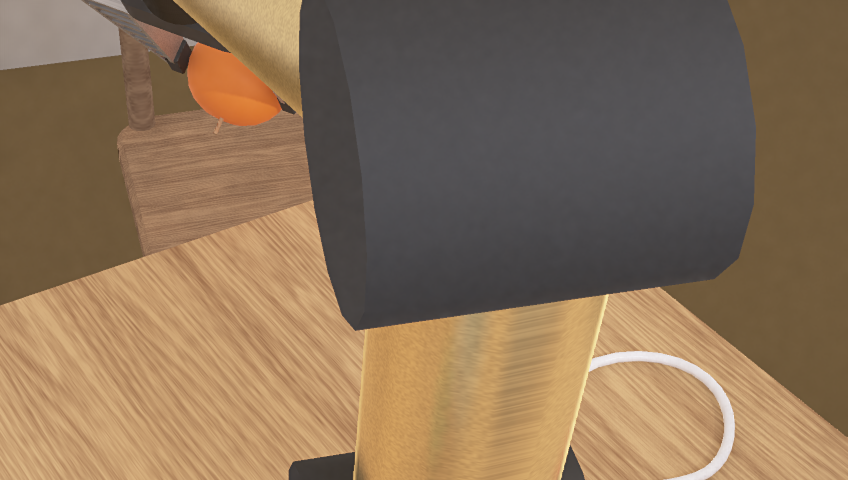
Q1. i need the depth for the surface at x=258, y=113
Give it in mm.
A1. 1028

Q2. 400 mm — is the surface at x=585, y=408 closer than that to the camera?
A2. no

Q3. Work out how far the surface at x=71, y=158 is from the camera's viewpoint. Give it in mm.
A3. 2685

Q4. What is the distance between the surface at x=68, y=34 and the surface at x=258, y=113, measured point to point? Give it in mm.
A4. 1957

